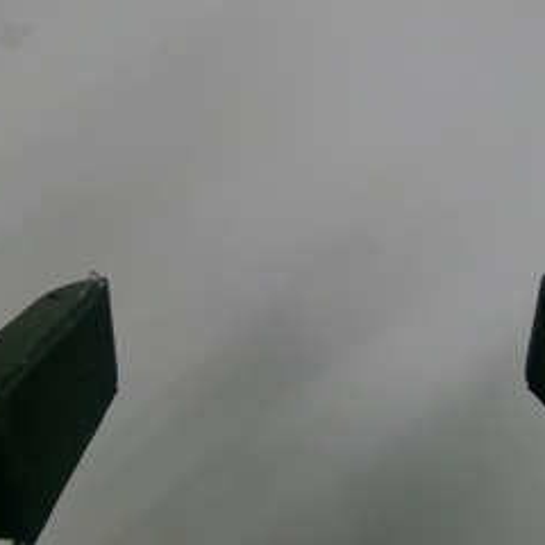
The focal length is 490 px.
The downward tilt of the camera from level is 74°.
